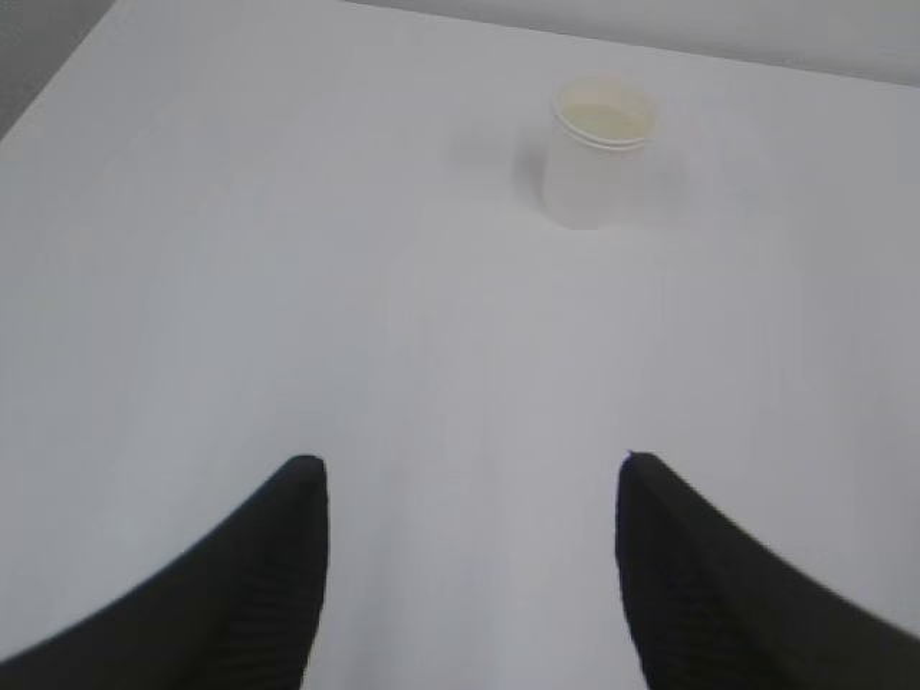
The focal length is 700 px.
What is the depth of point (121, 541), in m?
0.35
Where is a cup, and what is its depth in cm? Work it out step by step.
Position in the image: (605, 118)
Edges: (562, 225), (615, 81)
Size in the image = √((615 − 562)² + (225 − 81)²) = 153 px
Physical size ≈ 10.5 cm
Distance from the camera = focal length × physical size / size in the image = 700 × 10.5 / 153 = 48.0 cm
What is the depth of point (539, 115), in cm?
60.8
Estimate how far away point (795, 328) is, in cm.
48.8
